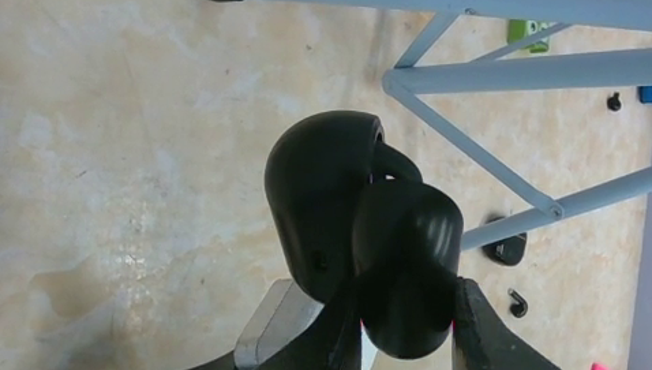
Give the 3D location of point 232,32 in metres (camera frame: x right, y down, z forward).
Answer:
(-0.053, -0.089, 0.363)

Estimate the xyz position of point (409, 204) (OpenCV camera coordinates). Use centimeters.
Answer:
(1.7, 0.4, 11.4)

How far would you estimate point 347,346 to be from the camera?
4.22 inches

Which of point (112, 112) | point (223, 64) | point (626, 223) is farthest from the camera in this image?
point (626, 223)

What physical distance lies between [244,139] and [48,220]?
0.384 ft

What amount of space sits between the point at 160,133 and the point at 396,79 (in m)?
0.16

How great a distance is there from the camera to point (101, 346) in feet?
1.06

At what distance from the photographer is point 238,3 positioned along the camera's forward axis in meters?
0.36

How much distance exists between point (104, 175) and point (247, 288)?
11.2cm

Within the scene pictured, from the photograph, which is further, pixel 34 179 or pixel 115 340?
pixel 115 340

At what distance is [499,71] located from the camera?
0.35m

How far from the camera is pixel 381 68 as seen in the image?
17.48 inches

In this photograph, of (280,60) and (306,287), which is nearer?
(306,287)

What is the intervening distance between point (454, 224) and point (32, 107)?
0.808 feet

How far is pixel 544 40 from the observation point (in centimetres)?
56.8

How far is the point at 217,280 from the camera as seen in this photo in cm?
36.6

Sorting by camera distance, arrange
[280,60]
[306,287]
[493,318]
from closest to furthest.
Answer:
[493,318]
[306,287]
[280,60]

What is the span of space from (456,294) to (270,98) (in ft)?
0.90

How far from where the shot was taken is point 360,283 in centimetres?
12.7

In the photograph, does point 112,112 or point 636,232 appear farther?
point 636,232

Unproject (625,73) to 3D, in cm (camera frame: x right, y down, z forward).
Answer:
(15.7, -5.9, 29.3)

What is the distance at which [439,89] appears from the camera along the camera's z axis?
0.39 meters
